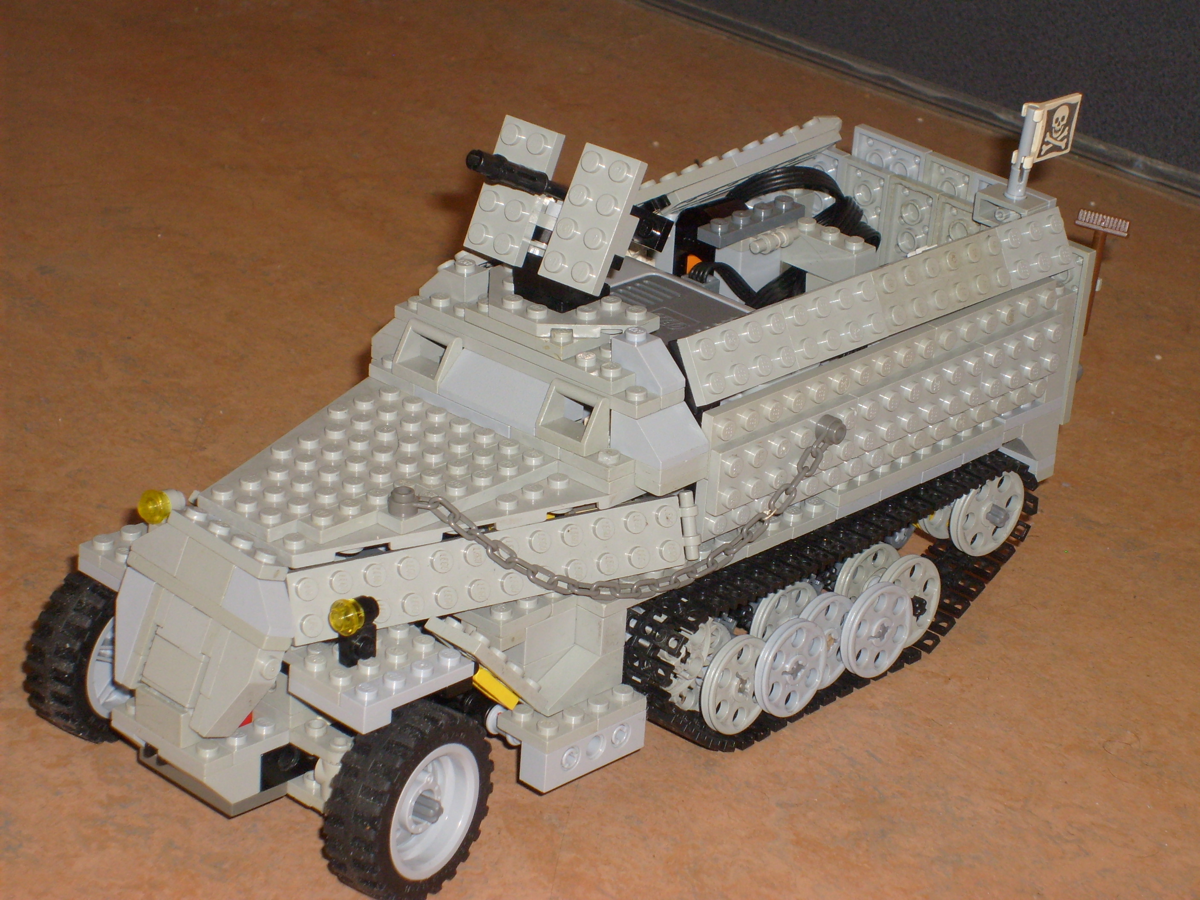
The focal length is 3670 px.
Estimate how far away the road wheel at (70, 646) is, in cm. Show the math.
Edge pixels: (74, 572), (84, 739)
True size ≈ 3.9 cm
Apparent size = sqrt((84 - 74)^2 + (739 - 572)^2) = 167 px
Depth = focal length * true size / apparent size = 3670 * 3.9 / 167 = 85.7 cm
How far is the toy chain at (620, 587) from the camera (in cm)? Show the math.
Edge pixels: (393, 511), (845, 434)
True size ≈ 10.3 cm
Apparent size = sqrt((845 - 393)^2 + (511 - 434)^2) = 459 px
Depth = focal length * true size / apparent size = 3670 * 10.3 / 459 = 82.4 cm
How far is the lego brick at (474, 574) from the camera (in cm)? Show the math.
Edge pixels: (292, 607), (679, 527)
True size ≈ 8.7 cm
Apparent size = sqrt((679 - 292)^2 + (607 - 527)^2) = 395 px
Depth = focal length * true size / apparent size = 3670 * 8.7 / 395 = 80.8 cm
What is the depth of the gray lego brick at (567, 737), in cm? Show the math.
Edge pixels: (519, 758), (646, 700)
True size ≈ 3.2 cm
Apparent size = sqrt((646 - 519)^2 + (758 - 700)^2) = 140 px
Depth = focal length * true size / apparent size = 3670 * 3.2 / 140 = 83.9 cm
